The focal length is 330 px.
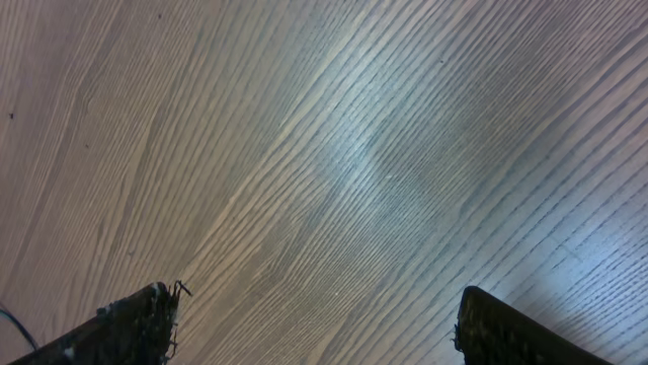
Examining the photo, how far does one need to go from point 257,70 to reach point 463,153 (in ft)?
0.635

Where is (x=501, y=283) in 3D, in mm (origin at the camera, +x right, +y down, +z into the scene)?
(151, 85, 272)

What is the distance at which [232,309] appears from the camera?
1.186ft

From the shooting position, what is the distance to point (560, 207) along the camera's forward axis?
0.249 m

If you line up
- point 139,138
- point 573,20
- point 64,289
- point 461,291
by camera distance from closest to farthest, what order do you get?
point 573,20, point 461,291, point 139,138, point 64,289

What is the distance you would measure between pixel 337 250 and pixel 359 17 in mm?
204

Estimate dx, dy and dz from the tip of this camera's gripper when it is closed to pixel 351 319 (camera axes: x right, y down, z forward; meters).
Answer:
(0.030, 0.100, 0.225)

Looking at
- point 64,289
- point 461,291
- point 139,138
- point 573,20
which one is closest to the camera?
point 573,20

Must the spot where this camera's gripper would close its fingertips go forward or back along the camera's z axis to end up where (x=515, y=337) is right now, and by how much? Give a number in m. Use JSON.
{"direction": "back", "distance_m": 0.028}

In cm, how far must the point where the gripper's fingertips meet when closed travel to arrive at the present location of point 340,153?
20.7

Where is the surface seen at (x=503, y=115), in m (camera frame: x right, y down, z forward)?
(0.139, -0.050, 0.249)

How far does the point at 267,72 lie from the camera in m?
0.299

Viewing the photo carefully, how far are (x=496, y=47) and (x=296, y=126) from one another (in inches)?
6.74

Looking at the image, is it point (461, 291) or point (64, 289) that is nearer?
point (461, 291)

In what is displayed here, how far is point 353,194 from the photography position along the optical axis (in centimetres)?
29.6

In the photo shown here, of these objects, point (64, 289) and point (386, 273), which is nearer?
point (386, 273)

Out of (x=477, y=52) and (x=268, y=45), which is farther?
(x=268, y=45)

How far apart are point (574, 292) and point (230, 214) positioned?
0.310m

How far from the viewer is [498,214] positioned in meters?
0.263

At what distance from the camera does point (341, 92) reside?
282 mm

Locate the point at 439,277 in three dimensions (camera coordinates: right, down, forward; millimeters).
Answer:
(104, 84, 287)

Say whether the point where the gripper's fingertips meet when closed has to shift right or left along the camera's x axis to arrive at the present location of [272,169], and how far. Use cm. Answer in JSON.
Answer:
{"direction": "left", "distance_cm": 4.6}

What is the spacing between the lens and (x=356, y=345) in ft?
1.062

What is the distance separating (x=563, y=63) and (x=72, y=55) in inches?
18.63

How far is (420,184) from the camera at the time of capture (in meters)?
0.277

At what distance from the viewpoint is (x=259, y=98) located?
30.6cm

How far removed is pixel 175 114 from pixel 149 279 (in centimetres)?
20.2
